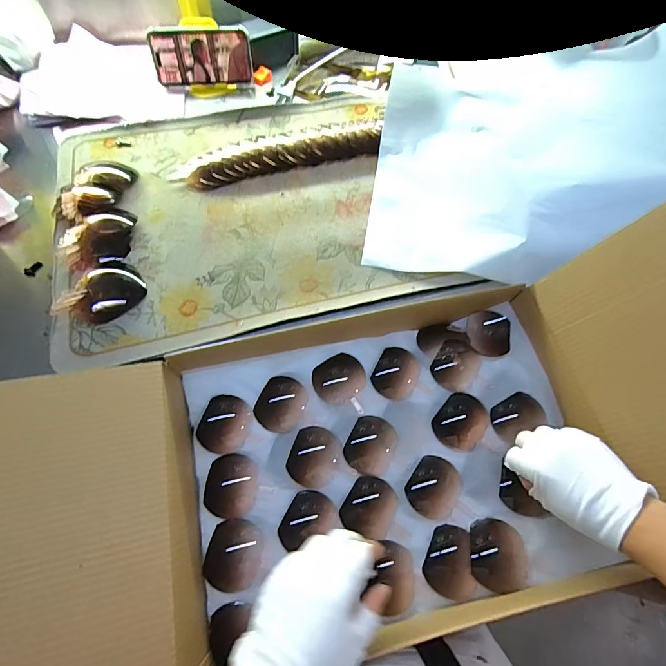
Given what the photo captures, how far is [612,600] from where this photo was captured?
46.37 inches

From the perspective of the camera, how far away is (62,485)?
32.6 centimetres

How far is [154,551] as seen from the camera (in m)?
0.326

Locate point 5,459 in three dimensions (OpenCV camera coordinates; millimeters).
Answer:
(-281, 109, 318)

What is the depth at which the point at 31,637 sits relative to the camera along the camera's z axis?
29.0 cm

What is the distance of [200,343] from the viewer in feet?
1.387

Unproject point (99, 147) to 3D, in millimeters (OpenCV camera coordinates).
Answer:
(-350, -278, 556)

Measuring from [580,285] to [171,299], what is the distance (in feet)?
1.545

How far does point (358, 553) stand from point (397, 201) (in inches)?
16.86

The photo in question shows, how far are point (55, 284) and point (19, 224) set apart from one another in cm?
13.8

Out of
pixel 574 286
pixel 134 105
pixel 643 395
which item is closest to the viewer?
pixel 643 395

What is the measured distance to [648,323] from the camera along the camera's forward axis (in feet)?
1.195

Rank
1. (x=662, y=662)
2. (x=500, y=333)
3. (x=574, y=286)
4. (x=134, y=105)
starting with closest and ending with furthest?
(x=574, y=286)
(x=500, y=333)
(x=134, y=105)
(x=662, y=662)

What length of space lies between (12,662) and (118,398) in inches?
8.17

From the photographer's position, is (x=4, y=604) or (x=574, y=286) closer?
(x=4, y=604)

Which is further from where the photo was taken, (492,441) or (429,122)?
(429,122)

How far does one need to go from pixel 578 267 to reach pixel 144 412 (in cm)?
48.7

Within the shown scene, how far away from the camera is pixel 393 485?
16.92 inches

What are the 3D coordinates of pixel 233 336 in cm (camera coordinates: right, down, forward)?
(-11.4, 0.4, 42.4)

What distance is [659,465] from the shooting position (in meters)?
0.355

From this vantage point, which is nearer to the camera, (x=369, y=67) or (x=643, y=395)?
(x=643, y=395)

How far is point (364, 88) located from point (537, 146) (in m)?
0.312

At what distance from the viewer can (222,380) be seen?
17.85 inches
